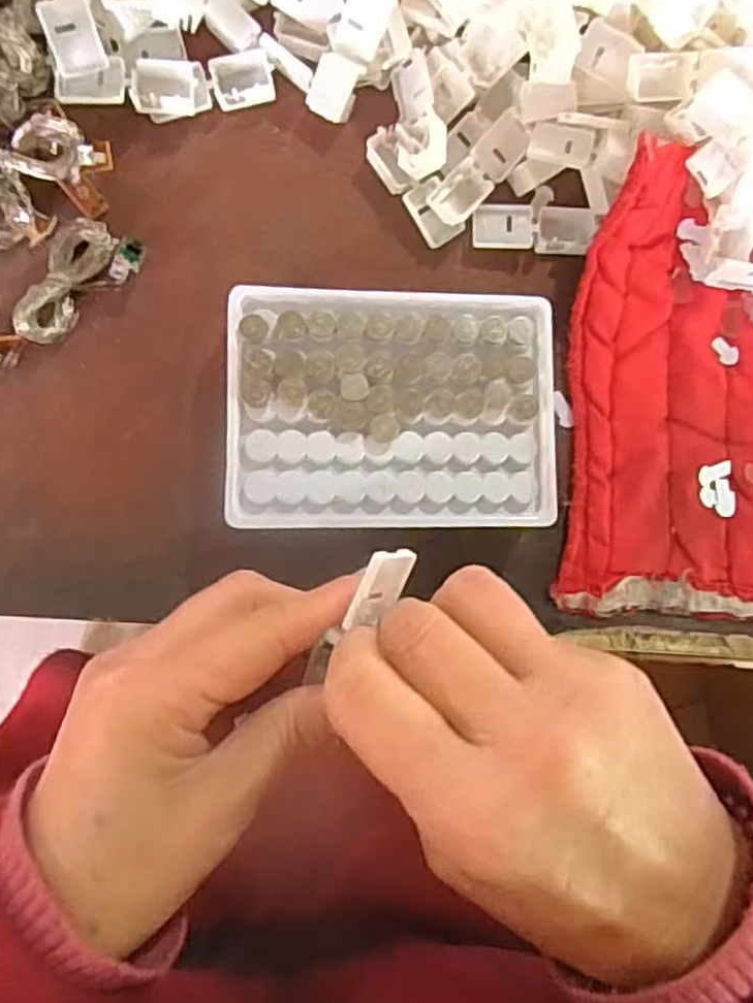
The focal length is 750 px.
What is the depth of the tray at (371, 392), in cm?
31.2
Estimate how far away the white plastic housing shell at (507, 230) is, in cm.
34.3
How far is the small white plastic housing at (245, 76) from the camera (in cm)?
33.3
